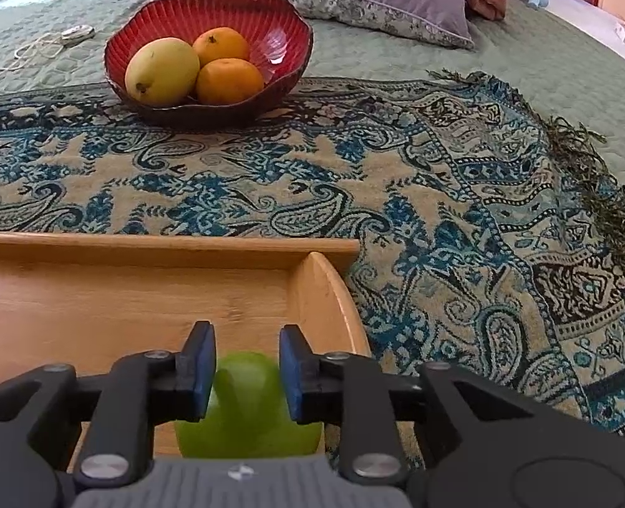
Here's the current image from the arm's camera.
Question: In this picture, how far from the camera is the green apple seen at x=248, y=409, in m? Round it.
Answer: It's 0.13 m away.

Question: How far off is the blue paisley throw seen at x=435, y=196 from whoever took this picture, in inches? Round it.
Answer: It's roughly 13 in from the lens.

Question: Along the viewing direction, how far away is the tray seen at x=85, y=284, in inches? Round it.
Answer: 10 in from the camera.

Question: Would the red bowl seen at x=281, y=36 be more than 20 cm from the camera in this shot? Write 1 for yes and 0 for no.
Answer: 1

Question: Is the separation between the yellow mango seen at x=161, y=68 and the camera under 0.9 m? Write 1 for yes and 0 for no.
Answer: 1

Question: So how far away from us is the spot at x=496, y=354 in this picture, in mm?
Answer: I'd estimate 240 mm.

